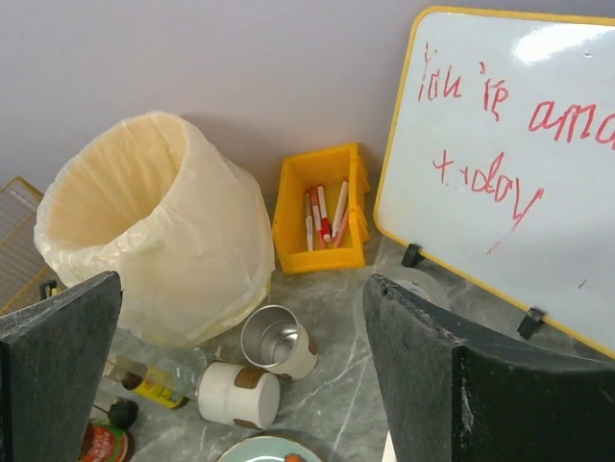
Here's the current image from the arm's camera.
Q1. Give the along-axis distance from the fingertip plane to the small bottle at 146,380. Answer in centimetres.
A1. 11.3

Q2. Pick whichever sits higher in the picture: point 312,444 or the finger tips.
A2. the finger tips

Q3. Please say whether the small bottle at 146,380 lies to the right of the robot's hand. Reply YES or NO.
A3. NO

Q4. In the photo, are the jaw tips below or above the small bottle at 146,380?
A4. above

